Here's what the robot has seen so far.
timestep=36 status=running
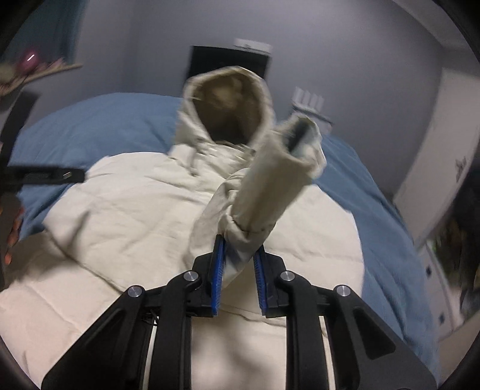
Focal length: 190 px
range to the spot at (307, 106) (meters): 1.484
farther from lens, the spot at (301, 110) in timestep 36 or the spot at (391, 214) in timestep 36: spot at (301, 110) in timestep 36
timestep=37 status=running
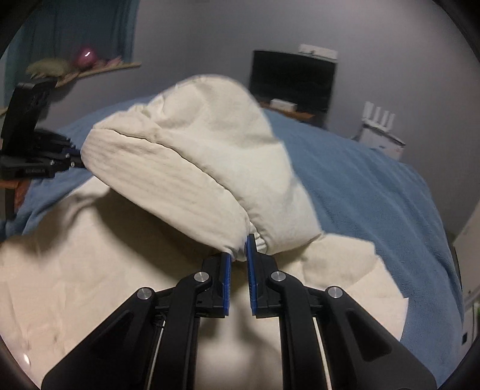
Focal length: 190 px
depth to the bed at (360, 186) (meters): 0.343
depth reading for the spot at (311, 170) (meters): 0.377
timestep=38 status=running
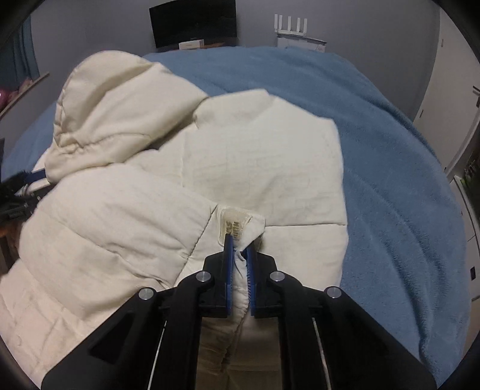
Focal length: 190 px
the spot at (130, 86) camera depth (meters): 0.191
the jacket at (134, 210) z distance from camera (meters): 0.114
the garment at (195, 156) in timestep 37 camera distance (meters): 0.136
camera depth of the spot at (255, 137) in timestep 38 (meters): 0.157
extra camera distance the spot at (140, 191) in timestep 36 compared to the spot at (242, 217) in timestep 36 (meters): 0.200
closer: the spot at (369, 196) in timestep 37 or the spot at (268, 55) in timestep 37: spot at (369, 196) in timestep 37
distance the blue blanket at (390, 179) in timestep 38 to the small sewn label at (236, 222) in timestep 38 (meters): 0.169
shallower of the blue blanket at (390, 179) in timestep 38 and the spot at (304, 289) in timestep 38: spot at (304, 289) in timestep 38
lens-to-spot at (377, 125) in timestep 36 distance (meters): 1.415
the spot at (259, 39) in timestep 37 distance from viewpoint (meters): 1.230
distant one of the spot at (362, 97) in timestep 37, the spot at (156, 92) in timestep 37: spot at (156, 92) in timestep 37
